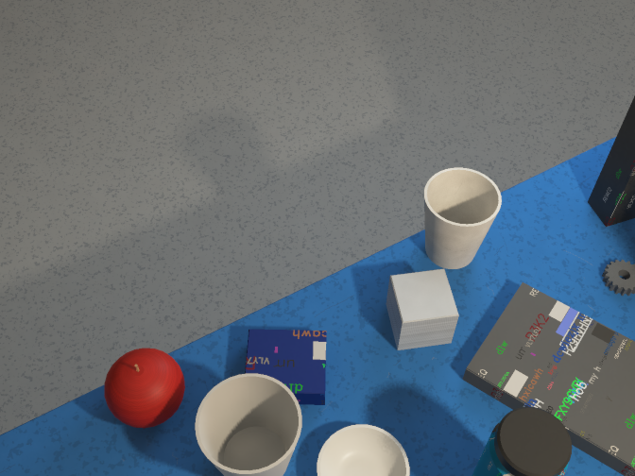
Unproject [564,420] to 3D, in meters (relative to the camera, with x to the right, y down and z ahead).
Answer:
(0.232, 0.172, 0.710)

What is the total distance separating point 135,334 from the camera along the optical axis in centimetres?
148.7

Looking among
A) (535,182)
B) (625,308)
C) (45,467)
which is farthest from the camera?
(535,182)

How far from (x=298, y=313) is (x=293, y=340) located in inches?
2.17

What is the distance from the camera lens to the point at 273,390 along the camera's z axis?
26.75 inches

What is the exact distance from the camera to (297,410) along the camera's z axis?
0.655 metres

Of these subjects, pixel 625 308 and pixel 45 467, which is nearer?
pixel 45 467

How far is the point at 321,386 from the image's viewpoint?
0.728 metres

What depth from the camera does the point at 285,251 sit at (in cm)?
161.0

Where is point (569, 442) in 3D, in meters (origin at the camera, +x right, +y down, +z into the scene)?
(0.191, 0.155, 0.573)

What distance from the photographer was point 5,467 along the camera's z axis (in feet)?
2.318

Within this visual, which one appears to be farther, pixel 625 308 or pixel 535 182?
pixel 535 182

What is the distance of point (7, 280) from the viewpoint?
156.4cm

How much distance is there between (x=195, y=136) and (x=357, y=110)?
1.323 ft

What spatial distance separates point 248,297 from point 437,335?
2.673 feet

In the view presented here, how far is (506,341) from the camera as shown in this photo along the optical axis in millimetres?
762

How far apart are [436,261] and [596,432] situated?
24.4 centimetres
